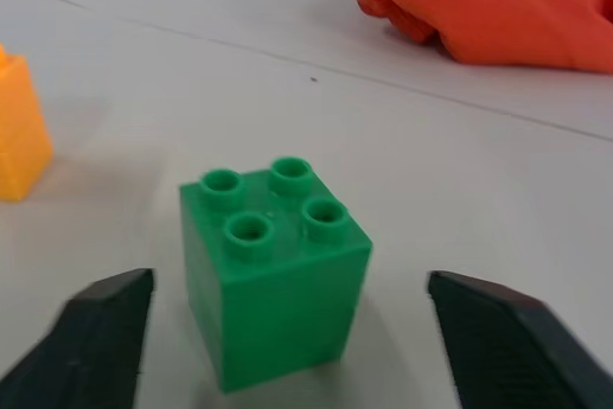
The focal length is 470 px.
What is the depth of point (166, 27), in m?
0.293
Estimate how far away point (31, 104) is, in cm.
15.9
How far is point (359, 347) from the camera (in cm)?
11.8
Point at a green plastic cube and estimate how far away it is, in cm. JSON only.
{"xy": [275, 264], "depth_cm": 9.0}
